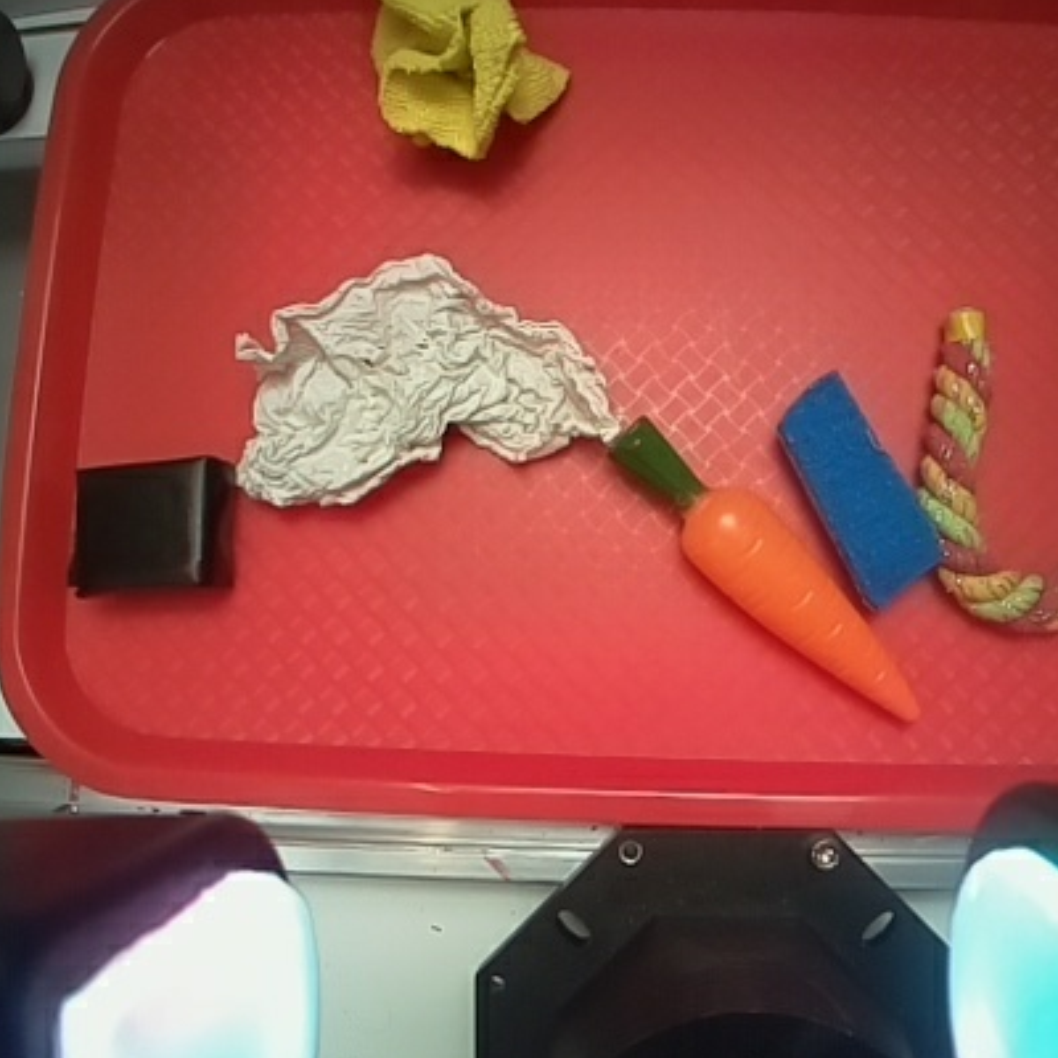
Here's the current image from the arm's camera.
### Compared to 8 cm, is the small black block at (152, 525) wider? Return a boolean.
false

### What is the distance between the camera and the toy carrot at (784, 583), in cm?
27.7 cm, roughly.

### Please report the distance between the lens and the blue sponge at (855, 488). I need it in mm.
284 mm, roughly.

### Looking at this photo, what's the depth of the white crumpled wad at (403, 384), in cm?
I'd say 29.2 cm.

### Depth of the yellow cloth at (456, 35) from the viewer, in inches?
Depth: 11.1 in.

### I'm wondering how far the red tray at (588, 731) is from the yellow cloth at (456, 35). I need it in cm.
That's roughly 23.5 cm.

